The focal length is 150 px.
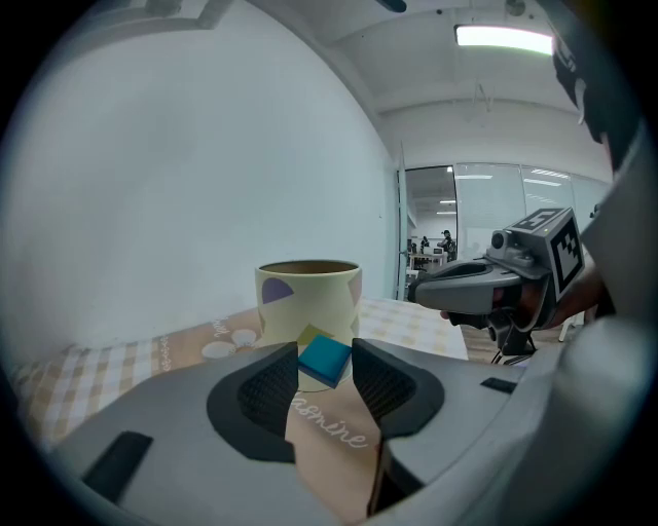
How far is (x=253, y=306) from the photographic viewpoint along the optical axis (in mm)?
498

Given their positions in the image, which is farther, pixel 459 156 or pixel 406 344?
pixel 459 156

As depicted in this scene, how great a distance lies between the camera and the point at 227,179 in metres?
0.392

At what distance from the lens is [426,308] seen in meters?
0.474

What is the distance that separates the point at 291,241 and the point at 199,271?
35.9cm

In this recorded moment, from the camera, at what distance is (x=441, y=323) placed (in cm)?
37.2

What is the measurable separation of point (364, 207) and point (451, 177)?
2.262 m

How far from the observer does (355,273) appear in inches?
8.18

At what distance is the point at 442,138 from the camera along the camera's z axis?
1.831 metres

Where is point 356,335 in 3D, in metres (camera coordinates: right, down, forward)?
(0.042, 0.116, 0.226)

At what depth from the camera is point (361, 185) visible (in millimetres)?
1188

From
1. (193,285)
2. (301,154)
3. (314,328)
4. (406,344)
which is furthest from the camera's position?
(301,154)

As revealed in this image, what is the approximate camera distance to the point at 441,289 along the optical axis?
0.122 m

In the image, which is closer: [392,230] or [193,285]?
[193,285]

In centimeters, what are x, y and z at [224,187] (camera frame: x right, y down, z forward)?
(-31.4, -22.3, 38.9)

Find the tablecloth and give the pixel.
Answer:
(329, 433)

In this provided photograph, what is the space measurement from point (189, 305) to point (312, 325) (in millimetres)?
389

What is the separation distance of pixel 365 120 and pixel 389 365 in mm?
2006
